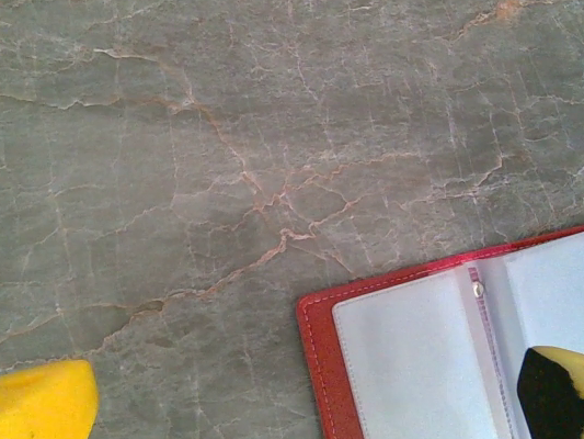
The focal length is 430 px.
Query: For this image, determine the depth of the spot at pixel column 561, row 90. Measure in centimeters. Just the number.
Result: 20.2
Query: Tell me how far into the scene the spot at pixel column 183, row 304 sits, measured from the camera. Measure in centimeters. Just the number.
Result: 16.9
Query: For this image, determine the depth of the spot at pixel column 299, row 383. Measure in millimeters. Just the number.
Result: 175
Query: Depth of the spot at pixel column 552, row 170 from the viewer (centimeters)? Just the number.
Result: 19.9
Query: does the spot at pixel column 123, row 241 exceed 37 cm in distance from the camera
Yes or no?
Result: no
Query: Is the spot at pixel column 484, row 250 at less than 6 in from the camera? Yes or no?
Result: no
